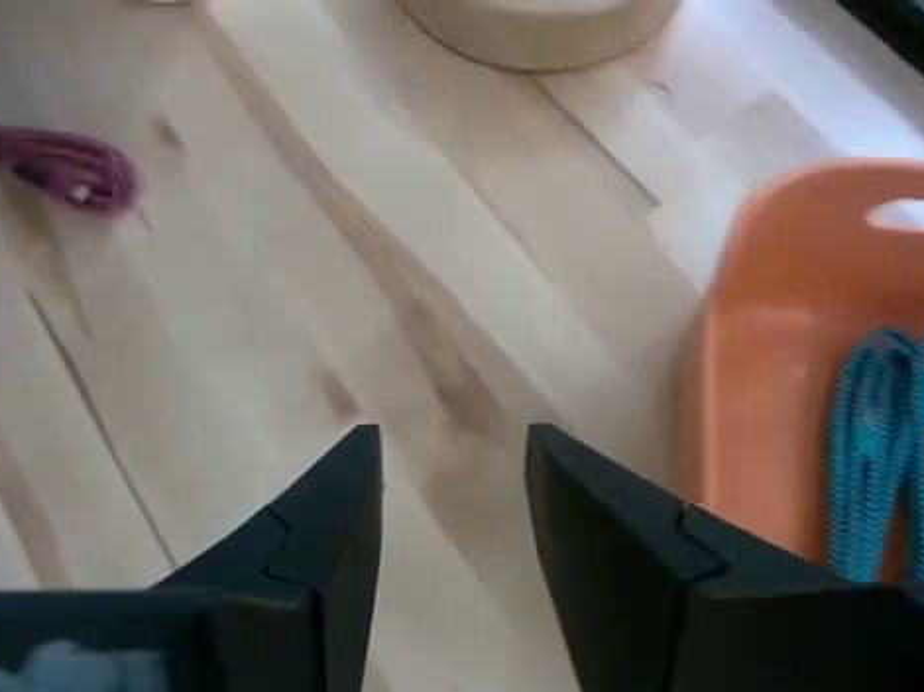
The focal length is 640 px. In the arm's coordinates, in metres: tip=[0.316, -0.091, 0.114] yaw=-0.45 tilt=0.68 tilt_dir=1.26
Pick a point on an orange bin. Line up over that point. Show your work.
Orange bin: pixel (805, 335)
Where the gripper would land: (475, 510)
Gap right in the picture ≈ 0.122 m
Gap up in the picture ≈ 0.061 m
Picture right, in the arm's axes = (cos(yaw), sin(yaw)) = (cos(-0.45), sin(-0.45)) = (0.900, -0.435)
Picture up, in the arm's axes = (-sin(yaw), cos(yaw)) = (0.435, 0.900)
Move = gap right × picture right + gap up × picture up = 0.122 × (0.900, -0.435) + 0.061 × (0.435, 0.900) = (0.136, 0.002) m
New position = tip + move = (0.316, -0.091) + (0.136, 0.002) = (0.452, -0.089) m
Distance to move = √(0.136² + 0.002²) = 0.136 m
Lined up before the move (within 0.02 m)? 0.136 ≥ 0.02, so no
